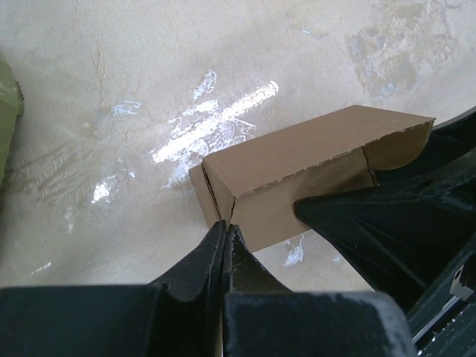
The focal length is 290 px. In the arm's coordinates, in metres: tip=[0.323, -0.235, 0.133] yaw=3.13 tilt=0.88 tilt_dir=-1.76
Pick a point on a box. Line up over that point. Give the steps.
Box: pixel (248, 184)
Spot straight below the gripper: (206, 210)
Gap right in the picture ≈ 0.008 m
Gap up in the picture ≈ 0.022 m
Picture right, in the arm's axes = (cos(yaw), sin(yaw)) = (cos(3.13), sin(3.13)) = (-1.000, 0.012)
Picture up, in the arm's axes = (-sin(yaw), cos(yaw)) = (-0.012, -1.000)
Move = gap right × picture right + gap up × picture up = 0.008 × (-1.000, 0.012) + 0.022 × (-0.012, -1.000) = (-0.008, -0.022) m
New position = tip + move = (0.323, -0.235) + (-0.008, -0.022) = (0.315, -0.257) m
Distance to move = √((-0.008)² + (-0.022)²) = 0.023 m
Lined up before moving (within 0.02 m)? 0.023 ≥ 0.02, so no
